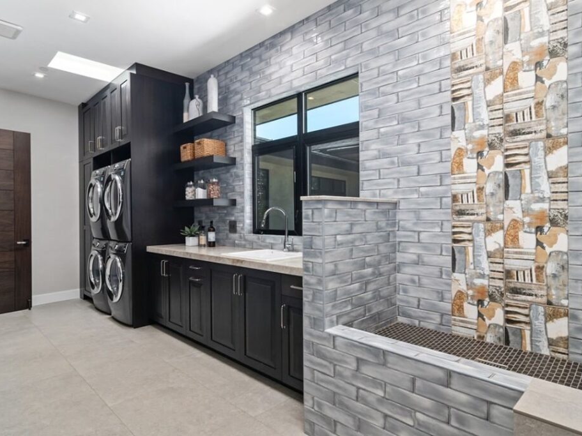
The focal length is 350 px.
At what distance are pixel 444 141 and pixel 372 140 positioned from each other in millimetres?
511

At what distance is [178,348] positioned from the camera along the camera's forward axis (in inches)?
126

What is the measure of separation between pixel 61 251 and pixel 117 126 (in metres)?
2.30

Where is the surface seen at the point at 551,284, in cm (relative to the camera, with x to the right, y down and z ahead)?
(132, 34, 176)

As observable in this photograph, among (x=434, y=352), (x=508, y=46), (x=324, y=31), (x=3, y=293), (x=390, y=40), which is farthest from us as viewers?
(x=3, y=293)

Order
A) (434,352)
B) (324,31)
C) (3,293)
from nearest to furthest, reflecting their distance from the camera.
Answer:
1. (434,352)
2. (324,31)
3. (3,293)

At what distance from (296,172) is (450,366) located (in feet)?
6.92

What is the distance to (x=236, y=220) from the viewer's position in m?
3.69

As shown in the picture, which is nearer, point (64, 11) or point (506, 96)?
point (506, 96)

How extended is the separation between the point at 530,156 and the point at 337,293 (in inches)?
48.7

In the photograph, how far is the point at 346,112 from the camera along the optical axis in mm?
2773

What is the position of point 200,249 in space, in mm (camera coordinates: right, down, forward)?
(-882, 313, 3453)

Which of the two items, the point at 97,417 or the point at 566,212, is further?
the point at 97,417

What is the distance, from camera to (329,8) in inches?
109

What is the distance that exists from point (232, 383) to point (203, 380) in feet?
0.75

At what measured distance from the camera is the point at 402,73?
2.30m

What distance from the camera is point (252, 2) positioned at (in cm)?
276

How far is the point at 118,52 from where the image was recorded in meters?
3.59

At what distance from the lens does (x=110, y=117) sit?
14.1ft

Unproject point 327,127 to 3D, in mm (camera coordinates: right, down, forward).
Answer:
(304, -754, 2915)

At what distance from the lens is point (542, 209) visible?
1781mm

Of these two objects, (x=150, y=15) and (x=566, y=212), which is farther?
(x=150, y=15)

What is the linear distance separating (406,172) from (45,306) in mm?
5069
